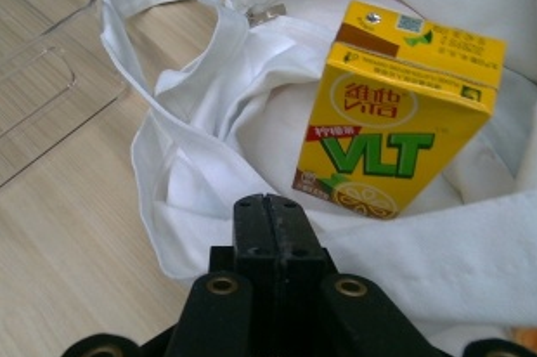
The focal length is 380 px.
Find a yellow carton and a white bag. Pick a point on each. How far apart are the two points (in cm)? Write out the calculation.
Yellow carton: pixel (406, 94), depth ≈ 14.0 cm
White bag: pixel (480, 259), depth ≈ 12.7 cm
Gap across the image ≈ 6.2 cm
Depth gap = 14.0 - 12.7 = 1.3 cm
Total distance = √(gap across the image² + depth gap²) = √(6.2² + 1.3²) = 6.3 cm
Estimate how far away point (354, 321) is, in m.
0.060
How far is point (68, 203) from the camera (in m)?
0.243
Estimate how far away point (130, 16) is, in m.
0.318
